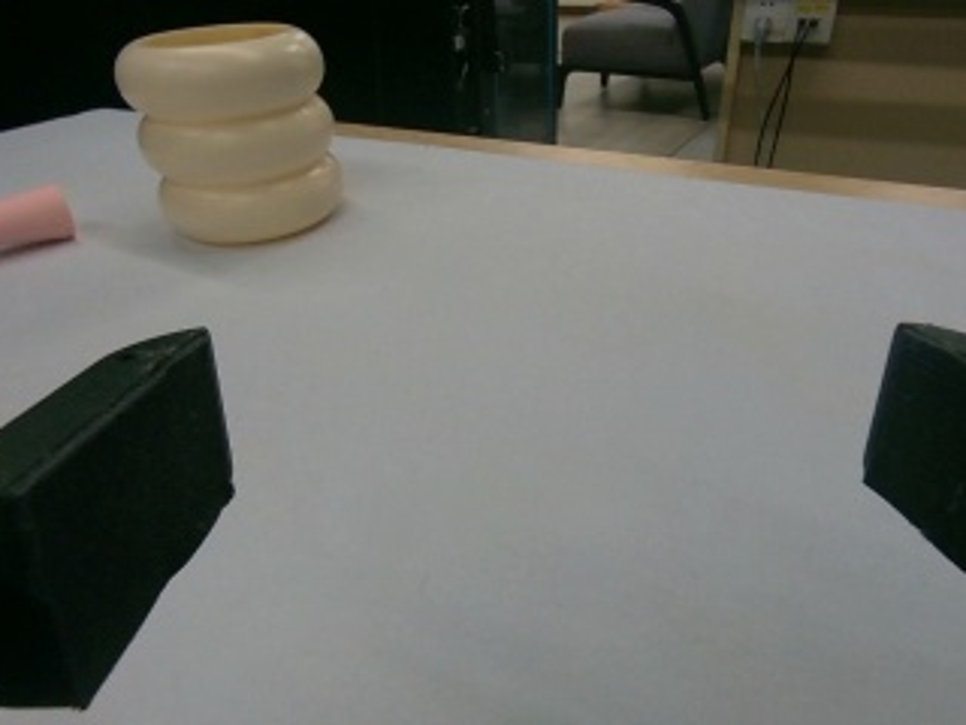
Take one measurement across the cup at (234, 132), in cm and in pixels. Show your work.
Physical size ≈ 10.0 cm
Edge pixels: (139, 149), (330, 117)
Apparent size = √((330 - 139)² + (149 - 117)²) = 194 px
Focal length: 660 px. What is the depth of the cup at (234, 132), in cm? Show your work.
Distance = focal length × physical size / apparent size = 660 × 10.0 / 194 = 34.0 cm
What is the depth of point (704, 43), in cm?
321.4
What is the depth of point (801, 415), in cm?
21.5
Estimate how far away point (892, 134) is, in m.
1.33
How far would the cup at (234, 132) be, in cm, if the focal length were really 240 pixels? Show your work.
Distance = focal length × physical size / apparent size = 240 × 10.0 / 194 = 12.4 cm
